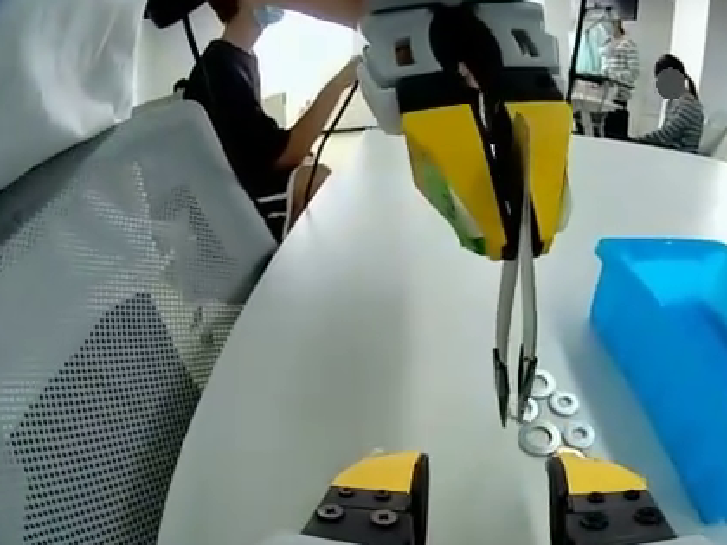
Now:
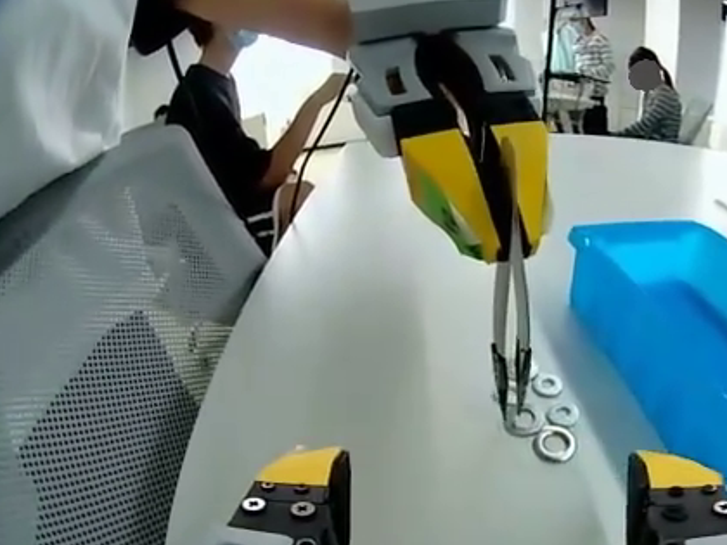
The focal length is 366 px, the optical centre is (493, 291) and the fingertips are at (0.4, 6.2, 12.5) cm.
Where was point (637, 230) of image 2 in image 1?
[664, 247]
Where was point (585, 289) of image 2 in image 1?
[607, 305]
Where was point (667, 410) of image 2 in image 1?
[684, 441]
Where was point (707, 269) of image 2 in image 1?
out of view
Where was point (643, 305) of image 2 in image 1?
[664, 325]
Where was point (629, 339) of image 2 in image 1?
[649, 362]
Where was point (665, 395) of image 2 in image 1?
[683, 424]
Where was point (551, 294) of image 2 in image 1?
[570, 307]
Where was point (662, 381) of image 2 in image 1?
[680, 409]
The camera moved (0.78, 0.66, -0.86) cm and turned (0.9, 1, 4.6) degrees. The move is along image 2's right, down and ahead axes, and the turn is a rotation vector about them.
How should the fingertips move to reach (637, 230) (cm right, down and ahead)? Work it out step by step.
In image 1: (664, 247)
Lens distortion: too large to triangulate
Estimated depth ≈ 22.9 cm
Right of the camera ≈ 9.7 cm
Down from the camera ≈ -4.0 cm
Offset = (right, down, depth) − fingertips = (9.7, -4.0, 22.9) − (0.4, 6.2, 12.5) = (9.3, -10.2, 10.4) cm
Between the fingers? no
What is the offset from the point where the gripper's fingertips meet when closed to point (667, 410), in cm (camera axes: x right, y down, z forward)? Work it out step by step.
In image 1: (684, 441)
Lens distortion: too large to triangulate
Estimated depth ≈ 14.6 cm
Right of the camera ≈ 7.9 cm
Down from the camera ≈ 5.4 cm
Offset = (right, down, depth) − fingertips = (7.9, 5.4, 14.6) − (0.4, 6.2, 12.5) = (7.5, -0.8, 2.1) cm
Between the fingers? no
